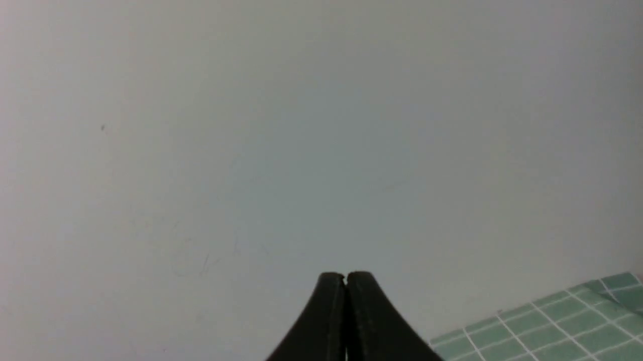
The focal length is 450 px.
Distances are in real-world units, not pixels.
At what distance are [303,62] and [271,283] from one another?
279 millimetres

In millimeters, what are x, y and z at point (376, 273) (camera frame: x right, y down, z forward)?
(59, 111, 594)

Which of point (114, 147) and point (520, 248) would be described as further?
point (520, 248)

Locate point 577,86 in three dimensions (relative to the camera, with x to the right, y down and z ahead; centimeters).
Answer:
(30.3, -12.5, 56.3)

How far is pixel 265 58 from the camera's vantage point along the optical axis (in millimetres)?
535

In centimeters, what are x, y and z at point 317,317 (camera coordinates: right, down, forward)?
(-0.3, 2.6, 9.1)

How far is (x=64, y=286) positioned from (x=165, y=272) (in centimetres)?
12.3

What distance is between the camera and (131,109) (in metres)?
0.537

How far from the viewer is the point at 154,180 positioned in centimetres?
55.4

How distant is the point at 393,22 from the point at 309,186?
219mm

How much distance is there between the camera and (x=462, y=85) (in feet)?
1.825

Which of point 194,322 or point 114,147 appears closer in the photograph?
point 114,147

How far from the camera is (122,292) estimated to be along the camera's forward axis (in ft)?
1.880

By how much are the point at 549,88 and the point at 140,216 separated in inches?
20.70

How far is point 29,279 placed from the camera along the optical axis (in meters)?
0.562

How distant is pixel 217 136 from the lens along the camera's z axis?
0.549 meters

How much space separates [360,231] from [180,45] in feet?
1.018

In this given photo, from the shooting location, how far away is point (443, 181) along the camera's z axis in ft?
1.893

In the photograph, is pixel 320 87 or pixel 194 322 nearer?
pixel 320 87

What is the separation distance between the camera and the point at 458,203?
1.917 ft

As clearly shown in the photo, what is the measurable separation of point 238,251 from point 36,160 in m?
0.259
